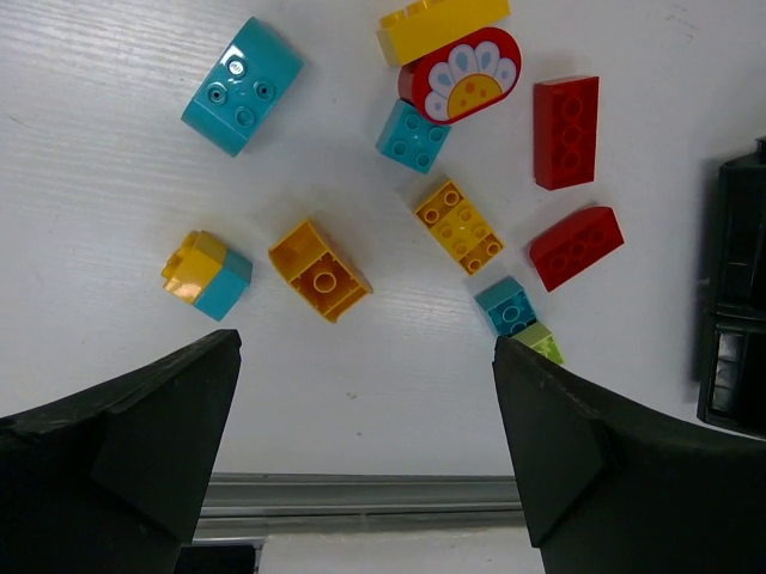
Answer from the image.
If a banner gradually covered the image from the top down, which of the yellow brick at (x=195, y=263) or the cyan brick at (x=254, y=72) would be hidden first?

the cyan brick

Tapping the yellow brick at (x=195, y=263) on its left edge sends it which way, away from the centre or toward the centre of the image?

toward the centre

